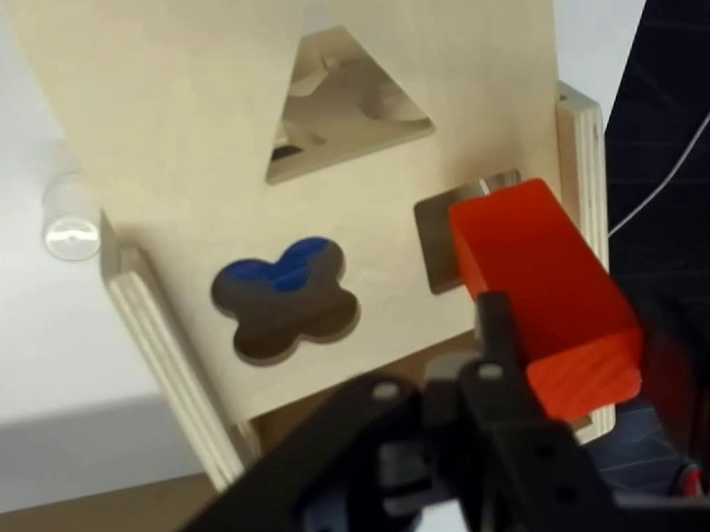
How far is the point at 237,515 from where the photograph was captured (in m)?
0.094

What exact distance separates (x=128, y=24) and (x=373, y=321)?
0.111 meters

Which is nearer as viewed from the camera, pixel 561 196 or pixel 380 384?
pixel 380 384

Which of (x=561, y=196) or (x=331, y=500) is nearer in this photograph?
(x=331, y=500)

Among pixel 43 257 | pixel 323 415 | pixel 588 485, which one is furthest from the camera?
pixel 43 257

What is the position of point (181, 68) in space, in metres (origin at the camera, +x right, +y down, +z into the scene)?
(-0.039, -0.045, 0.169)

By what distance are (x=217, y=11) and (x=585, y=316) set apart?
4.25 inches

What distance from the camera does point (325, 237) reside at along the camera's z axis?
8.11 inches

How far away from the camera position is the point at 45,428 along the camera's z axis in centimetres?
39.2

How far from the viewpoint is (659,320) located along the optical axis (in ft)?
0.476

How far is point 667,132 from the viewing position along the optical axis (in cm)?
130.0

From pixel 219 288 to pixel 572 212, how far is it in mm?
112

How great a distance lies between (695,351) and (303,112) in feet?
0.493

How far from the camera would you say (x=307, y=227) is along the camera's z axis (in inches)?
7.96

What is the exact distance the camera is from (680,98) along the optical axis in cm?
126.6

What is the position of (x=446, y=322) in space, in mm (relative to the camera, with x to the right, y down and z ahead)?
(31, 19, 237)

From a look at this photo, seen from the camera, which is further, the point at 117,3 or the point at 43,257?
the point at 43,257

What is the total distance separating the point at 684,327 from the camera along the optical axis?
0.139 m

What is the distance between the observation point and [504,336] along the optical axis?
0.462ft

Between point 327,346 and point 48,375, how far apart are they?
206 millimetres

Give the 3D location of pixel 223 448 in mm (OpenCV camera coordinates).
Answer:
(-39, 56, 223)

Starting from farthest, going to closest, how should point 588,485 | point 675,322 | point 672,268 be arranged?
point 672,268
point 675,322
point 588,485

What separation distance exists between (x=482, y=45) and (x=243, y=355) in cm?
11.4
